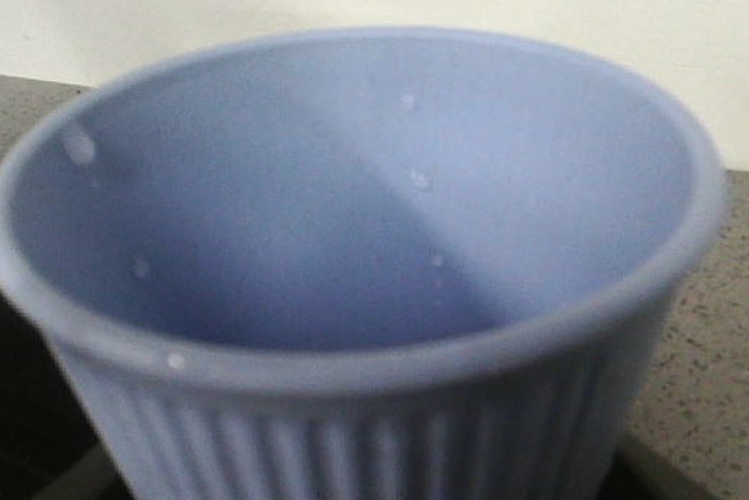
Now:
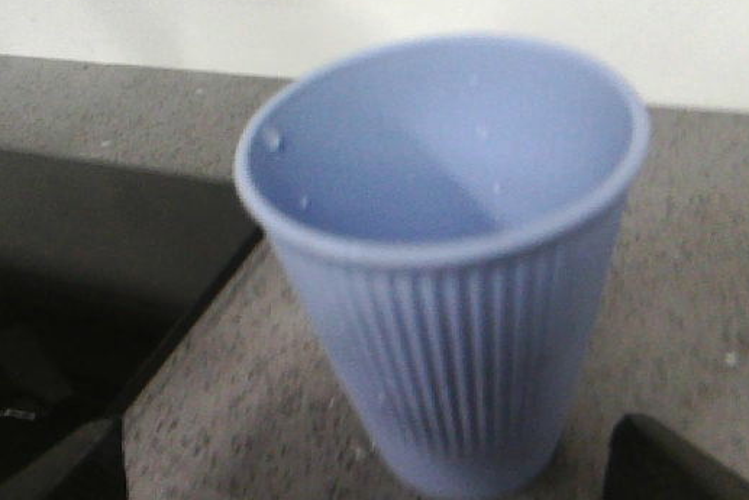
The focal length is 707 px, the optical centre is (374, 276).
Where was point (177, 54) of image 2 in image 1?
hidden
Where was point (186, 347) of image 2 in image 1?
hidden
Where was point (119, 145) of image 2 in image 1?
hidden
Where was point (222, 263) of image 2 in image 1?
hidden
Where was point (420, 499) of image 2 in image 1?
out of view
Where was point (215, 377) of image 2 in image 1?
out of view
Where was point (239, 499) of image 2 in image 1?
out of view
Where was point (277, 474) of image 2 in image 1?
out of view
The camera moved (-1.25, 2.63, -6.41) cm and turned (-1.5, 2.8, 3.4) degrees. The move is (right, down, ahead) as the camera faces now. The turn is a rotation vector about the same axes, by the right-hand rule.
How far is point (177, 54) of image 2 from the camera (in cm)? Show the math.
In image 1: hidden, so can't triangulate
Depth by eye ≈ 42.5 cm
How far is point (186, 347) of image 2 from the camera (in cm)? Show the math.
In image 1: hidden, so can't triangulate
Depth by eye ≈ 26.1 cm
